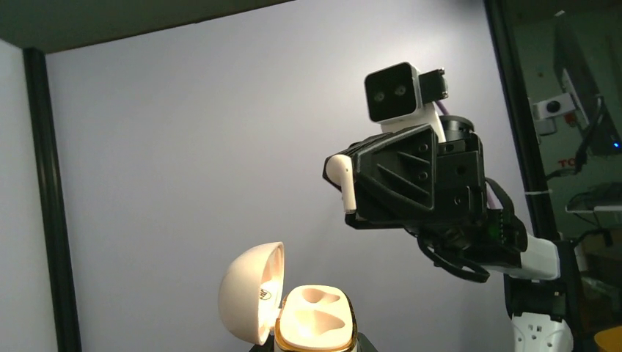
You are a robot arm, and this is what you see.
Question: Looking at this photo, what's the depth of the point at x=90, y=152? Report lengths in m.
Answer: Roughly 0.723 meters from the viewpoint.

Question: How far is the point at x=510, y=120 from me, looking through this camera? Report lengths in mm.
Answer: 657 millimeters, roughly.

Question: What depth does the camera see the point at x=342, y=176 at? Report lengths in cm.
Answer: That's 15.7 centimeters.

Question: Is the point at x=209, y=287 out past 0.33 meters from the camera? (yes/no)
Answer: yes

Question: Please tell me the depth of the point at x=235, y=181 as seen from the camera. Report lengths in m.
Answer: It's roughly 0.698 meters from the lens.

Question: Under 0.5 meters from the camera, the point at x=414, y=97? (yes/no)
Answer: yes

